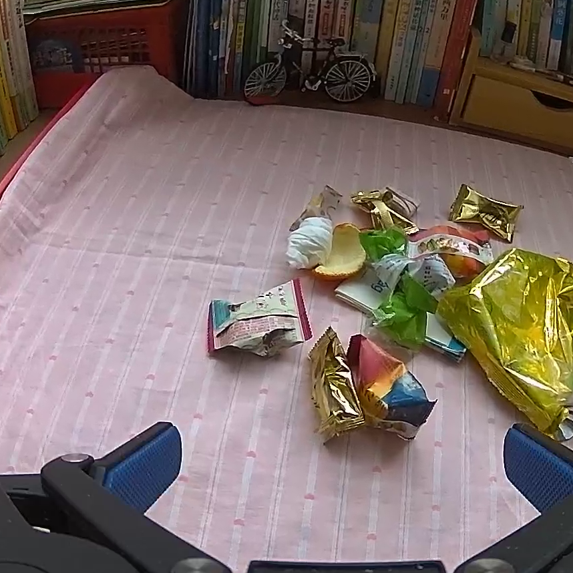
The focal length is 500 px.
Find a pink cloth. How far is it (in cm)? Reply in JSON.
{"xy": [96, 260], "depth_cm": 41.0}
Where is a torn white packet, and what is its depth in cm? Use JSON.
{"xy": [256, 326], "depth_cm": 36.1}
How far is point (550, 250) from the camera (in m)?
0.49
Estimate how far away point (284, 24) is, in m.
0.54
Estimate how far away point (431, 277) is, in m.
0.37
